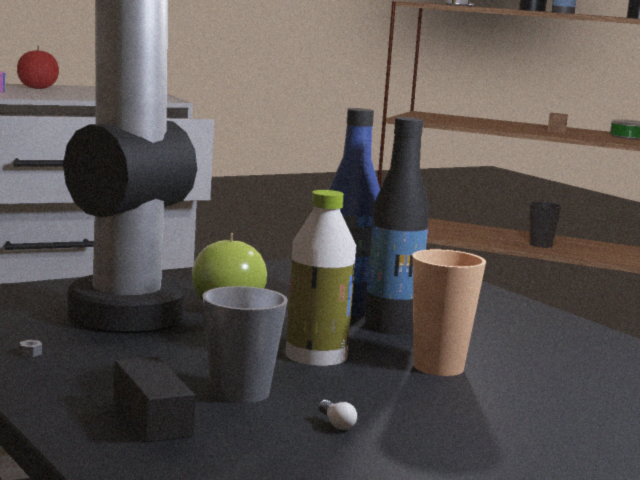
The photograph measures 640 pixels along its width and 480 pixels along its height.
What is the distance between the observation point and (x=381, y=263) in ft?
3.99

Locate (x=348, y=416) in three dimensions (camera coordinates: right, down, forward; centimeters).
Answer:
(2.4, 14.7, 94.1)

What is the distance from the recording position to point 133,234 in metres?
1.17

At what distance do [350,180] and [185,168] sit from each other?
0.621 feet

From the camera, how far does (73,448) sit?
34.56 inches

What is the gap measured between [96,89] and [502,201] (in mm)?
5111

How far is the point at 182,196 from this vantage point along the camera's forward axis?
1209 mm

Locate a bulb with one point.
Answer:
(339, 414)

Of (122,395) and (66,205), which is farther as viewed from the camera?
(66,205)

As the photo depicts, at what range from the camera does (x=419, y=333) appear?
3.629 ft

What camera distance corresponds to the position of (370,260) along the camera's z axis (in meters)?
1.23

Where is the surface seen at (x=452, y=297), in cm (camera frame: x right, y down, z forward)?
(12.6, 5.5, 108.1)

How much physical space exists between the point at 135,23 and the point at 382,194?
31.2 centimetres

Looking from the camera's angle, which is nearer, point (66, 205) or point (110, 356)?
point (110, 356)

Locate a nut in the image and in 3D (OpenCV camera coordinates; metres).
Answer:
[30,348], at (-0.275, 0.103, 1.075)

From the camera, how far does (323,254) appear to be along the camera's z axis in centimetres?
108.6

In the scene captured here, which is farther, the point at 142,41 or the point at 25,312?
the point at 25,312

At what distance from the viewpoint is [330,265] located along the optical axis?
3.574 ft

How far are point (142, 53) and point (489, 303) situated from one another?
528 millimetres
